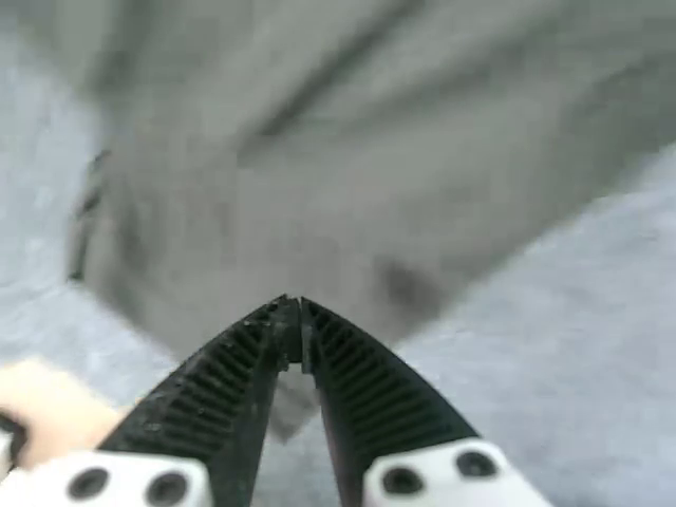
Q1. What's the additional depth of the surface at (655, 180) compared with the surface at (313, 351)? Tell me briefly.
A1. Just about 6.4 cm.

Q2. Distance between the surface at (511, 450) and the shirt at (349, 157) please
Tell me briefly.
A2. It's about 15.8 cm.

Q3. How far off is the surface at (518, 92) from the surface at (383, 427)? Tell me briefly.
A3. 12.9 cm

